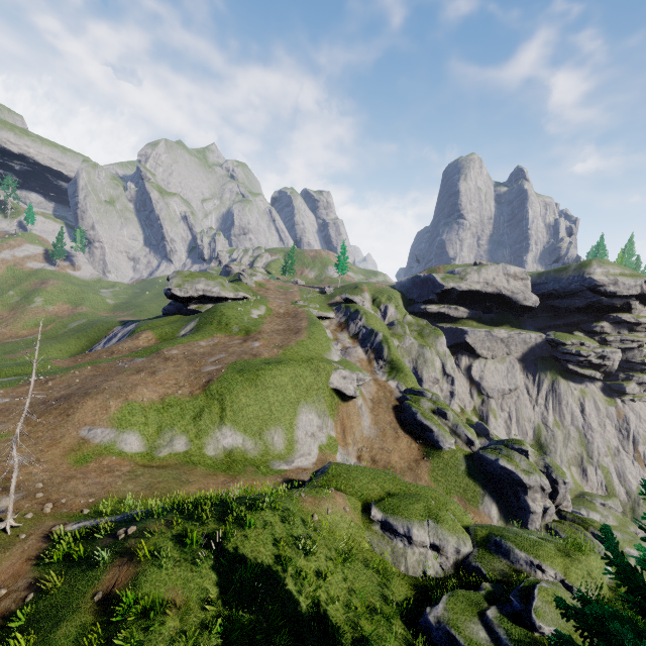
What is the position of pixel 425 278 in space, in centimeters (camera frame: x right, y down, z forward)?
(2163, -948, 6819)

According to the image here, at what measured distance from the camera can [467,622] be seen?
12.0 m

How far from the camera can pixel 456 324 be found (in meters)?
65.8

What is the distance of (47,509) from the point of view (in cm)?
1520

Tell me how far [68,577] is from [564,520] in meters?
34.1

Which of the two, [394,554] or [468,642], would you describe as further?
[394,554]

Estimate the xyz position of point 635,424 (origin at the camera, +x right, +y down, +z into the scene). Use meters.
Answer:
(56.37, 18.30, 58.28)

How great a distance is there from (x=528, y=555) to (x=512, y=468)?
13.9 m

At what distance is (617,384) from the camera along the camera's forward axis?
61.7 m

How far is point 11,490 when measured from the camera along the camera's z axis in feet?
44.4

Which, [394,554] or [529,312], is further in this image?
[529,312]

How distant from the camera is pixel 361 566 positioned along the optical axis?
1495 cm

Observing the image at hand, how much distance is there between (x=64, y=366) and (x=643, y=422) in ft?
297

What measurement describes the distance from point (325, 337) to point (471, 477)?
22611mm

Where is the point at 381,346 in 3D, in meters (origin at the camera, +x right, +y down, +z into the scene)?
(8.10, 3.31, 45.09)

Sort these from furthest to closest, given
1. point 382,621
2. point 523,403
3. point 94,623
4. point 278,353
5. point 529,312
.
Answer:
point 529,312 > point 523,403 > point 278,353 > point 382,621 > point 94,623

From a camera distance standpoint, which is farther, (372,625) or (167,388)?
(167,388)

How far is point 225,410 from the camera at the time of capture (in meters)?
26.0

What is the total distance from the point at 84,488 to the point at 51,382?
14.6 m

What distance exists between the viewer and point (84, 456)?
19922 millimetres

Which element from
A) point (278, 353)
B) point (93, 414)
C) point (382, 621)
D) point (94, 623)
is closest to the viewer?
point (94, 623)

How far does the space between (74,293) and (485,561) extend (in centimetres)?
9086

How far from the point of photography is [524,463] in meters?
27.5
